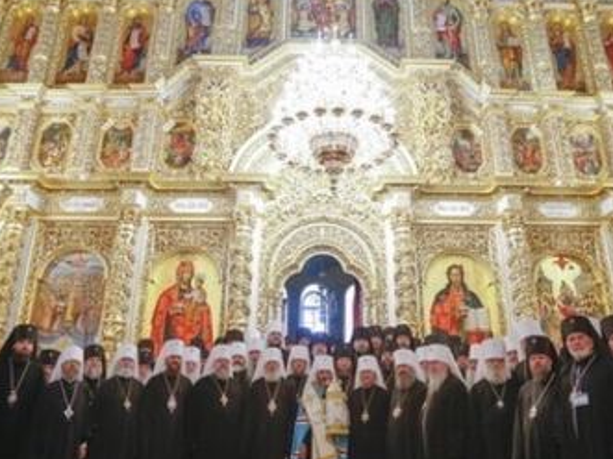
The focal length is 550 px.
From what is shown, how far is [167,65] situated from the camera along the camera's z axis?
43.6 feet

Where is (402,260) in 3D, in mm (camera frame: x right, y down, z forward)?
(1917, 601, 10853)

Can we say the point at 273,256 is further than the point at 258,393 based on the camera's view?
Yes

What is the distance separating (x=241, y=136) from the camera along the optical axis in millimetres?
12339

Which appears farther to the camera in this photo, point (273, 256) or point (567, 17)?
point (567, 17)

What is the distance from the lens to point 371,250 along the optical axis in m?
11.3

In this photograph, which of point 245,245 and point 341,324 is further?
point 341,324

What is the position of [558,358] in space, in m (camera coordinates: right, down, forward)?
(2.23, 1.14, 4.82)

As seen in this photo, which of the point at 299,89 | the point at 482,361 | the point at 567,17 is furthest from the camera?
the point at 567,17

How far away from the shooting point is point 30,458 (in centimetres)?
525

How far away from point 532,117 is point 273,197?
6.43 m

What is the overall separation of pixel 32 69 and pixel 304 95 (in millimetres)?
7991

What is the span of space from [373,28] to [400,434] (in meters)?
10.9

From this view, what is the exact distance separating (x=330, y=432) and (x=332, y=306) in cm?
1047

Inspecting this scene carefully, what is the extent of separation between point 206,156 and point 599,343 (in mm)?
9325

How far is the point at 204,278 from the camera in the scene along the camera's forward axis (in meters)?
11.1

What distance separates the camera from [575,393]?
3983 mm

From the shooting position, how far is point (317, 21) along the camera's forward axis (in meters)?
13.8

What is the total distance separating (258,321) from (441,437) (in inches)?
233

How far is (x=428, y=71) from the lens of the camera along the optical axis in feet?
41.8

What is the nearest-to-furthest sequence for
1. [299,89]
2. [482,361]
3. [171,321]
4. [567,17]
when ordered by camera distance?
[482,361] < [299,89] < [171,321] < [567,17]

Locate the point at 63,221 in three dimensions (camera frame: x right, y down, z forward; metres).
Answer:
(-5.03, -0.18, 11.62)

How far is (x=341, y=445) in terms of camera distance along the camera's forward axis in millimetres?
6012
